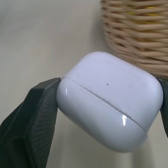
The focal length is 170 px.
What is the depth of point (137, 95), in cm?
8.0
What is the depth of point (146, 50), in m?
0.152
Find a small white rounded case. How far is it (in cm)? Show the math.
Pixel: (111, 99)
Edge pixels: (63, 78), (152, 122)
Size in the image = √((152 - 63)² + (122 - 78)²) = 99 px
True size ≈ 4.9 cm
Depth = focal length × true size / size in the image = 170 × 4.9 / 99 = 8.4 cm
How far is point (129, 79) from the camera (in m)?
0.086
